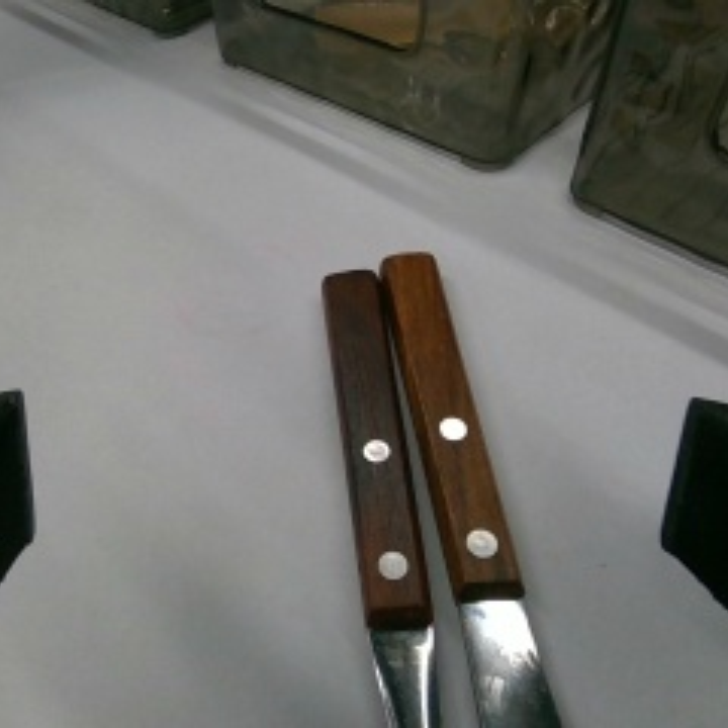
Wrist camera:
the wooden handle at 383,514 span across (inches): 0.5
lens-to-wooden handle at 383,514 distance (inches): 5.3
